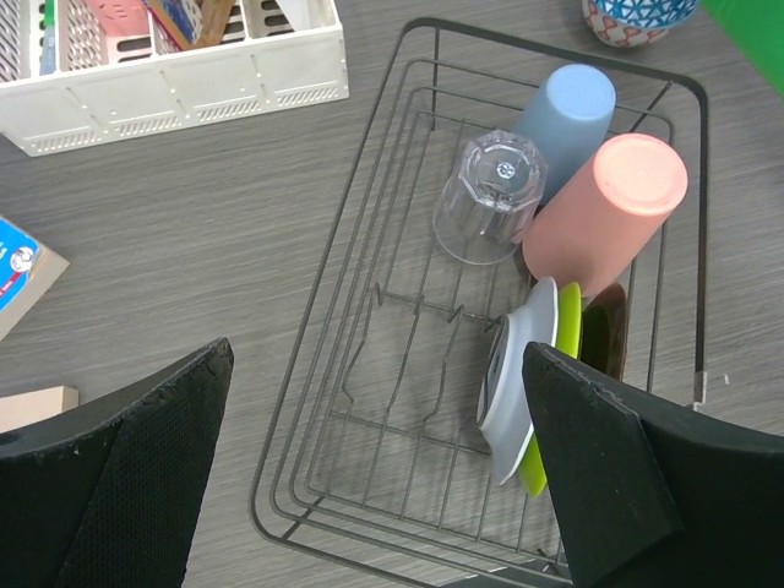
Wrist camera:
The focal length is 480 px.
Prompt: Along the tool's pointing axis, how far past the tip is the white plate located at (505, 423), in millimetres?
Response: 47 mm in the pointing direction.

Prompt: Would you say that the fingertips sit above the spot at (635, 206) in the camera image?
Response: No.

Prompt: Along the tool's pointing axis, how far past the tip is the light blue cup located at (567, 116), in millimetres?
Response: 237 mm in the pointing direction.

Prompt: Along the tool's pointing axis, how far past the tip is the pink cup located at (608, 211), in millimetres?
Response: 153 mm in the pointing direction.

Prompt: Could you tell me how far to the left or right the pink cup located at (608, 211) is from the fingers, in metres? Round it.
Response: Should be 0.14 m to the right.

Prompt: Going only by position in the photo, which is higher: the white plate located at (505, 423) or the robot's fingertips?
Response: The robot's fingertips are higher in the photo.

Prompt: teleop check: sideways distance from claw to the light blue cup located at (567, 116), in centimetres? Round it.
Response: My estimate is 13 cm to the right.

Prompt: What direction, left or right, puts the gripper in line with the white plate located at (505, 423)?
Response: Confirmed: right.

